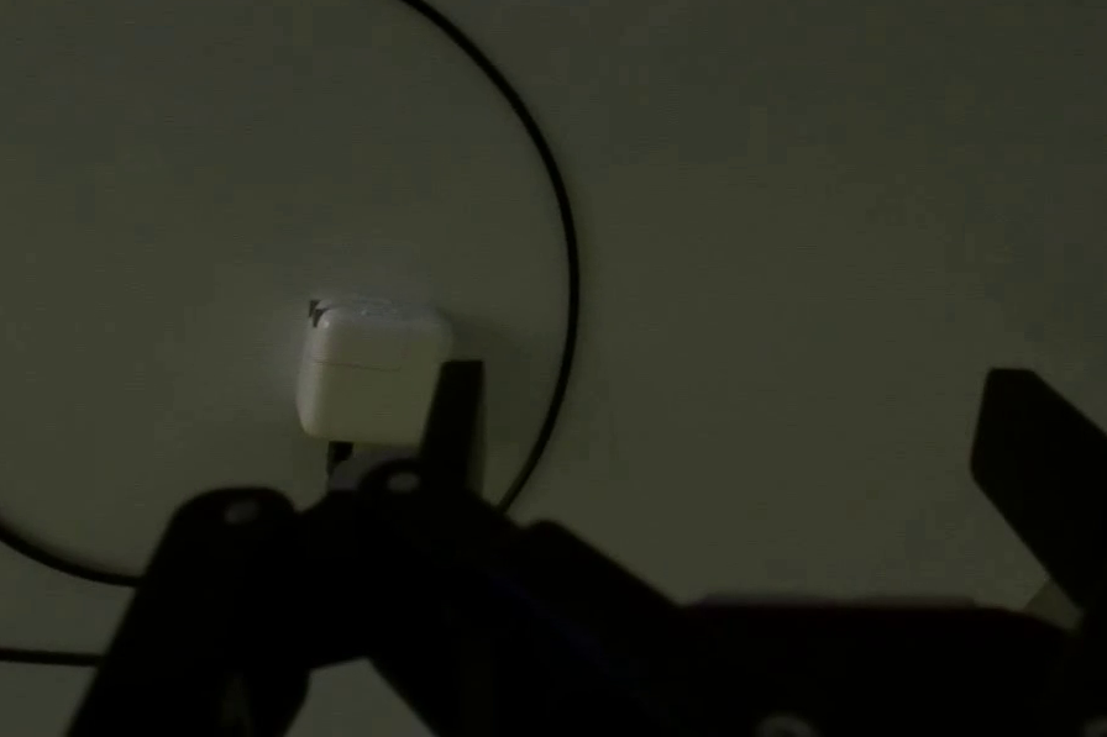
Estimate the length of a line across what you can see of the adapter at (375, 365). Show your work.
Physical size ≈ 4.7 cm
Edges: (364, 444), (384, 301)
Size in pixels = √((384 − 364)² + (444 − 301)²) = 144 px
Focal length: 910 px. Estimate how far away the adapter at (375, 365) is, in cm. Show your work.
Depth = focal length × physical size ÷ size in pixels = 910 × 4.7 ÷ 144 = 29.7 cm
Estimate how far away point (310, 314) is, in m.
0.301
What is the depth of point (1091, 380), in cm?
45.6
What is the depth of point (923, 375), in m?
0.416
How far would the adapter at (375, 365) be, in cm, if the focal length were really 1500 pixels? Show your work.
Depth = focal length × physical size ÷ size in pixels = 1500 × 4.7 ÷ 144 = 49.0 cm
